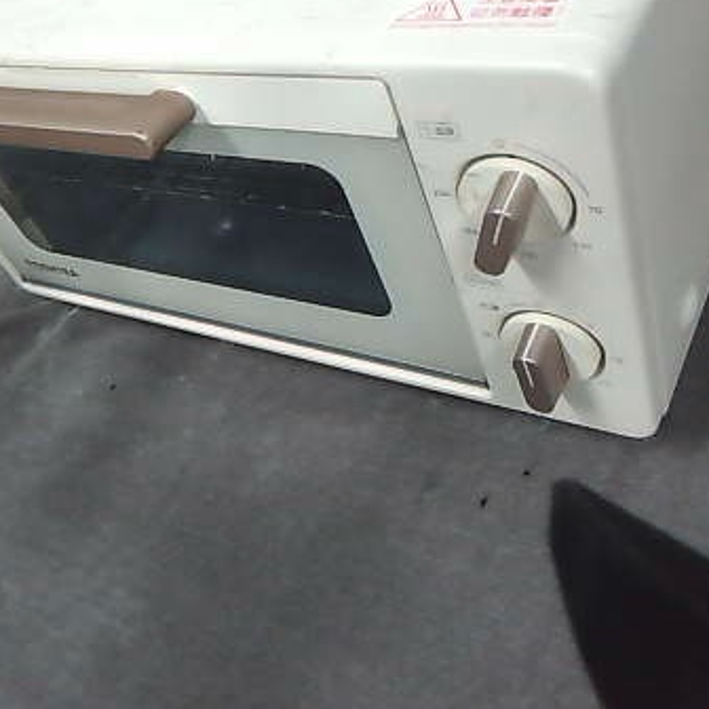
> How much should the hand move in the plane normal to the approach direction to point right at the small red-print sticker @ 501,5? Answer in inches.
Shift 3.0 inches to the right and 1.9 inches up.
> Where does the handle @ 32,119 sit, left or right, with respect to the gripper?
Left.
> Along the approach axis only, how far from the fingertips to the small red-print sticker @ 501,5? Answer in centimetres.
Close to 18.2 centimetres.
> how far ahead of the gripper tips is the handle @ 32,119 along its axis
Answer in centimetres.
It's 25.4 centimetres.
